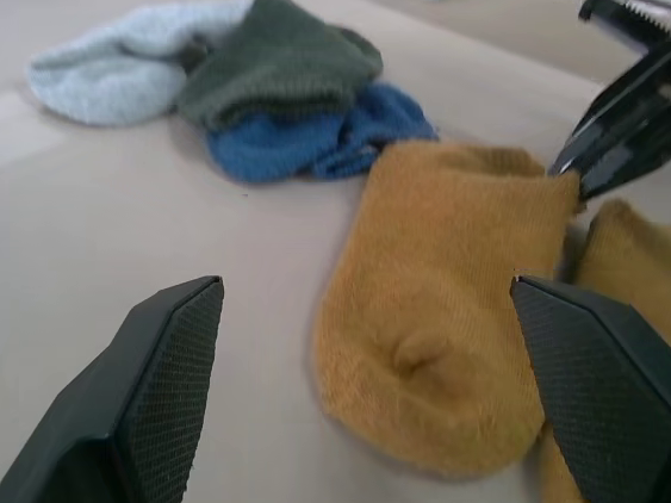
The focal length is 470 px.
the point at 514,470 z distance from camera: 12 centimetres
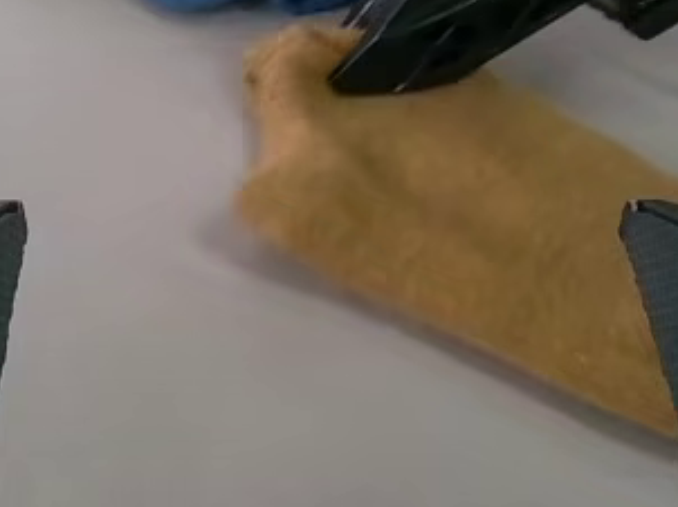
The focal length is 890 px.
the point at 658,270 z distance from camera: 10 centimetres
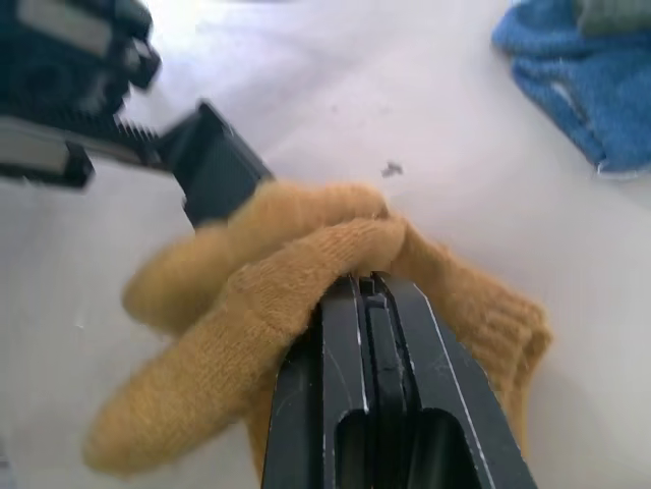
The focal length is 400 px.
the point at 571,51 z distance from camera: 17 centimetres
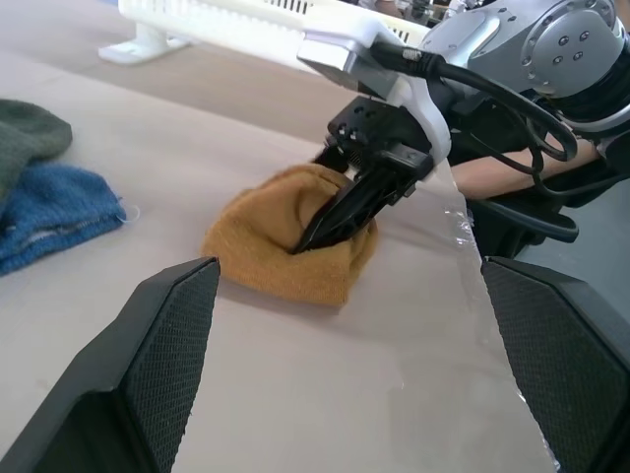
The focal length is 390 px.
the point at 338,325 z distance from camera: 19 centimetres
